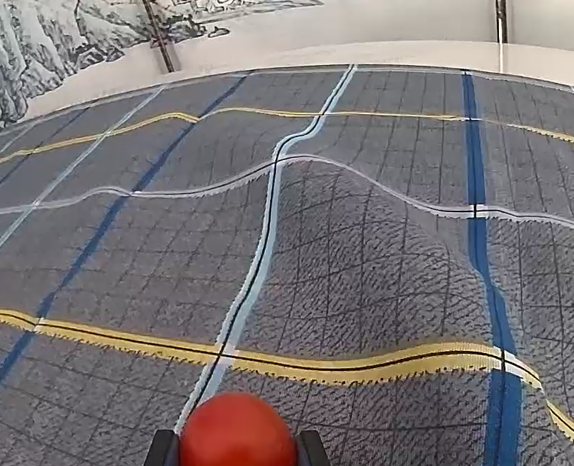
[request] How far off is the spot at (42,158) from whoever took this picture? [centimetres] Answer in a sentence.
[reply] The estimated depth of the spot at (42,158) from the camera is 38.7 centimetres.
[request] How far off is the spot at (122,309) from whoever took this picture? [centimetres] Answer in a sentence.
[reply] The estimated depth of the spot at (122,309) from the camera is 18.5 centimetres.
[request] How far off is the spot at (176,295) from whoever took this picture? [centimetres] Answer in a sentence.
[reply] The estimated depth of the spot at (176,295) from the camera is 18.6 centimetres.
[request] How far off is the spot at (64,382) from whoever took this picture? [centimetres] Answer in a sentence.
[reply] The estimated depth of the spot at (64,382) from the camera is 15.7 centimetres.
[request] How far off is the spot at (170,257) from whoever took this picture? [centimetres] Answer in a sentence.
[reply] The estimated depth of the spot at (170,257) from the camera is 20.9 centimetres.
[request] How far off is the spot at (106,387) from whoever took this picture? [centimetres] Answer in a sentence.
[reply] The estimated depth of the spot at (106,387) from the camera is 15.2 centimetres.
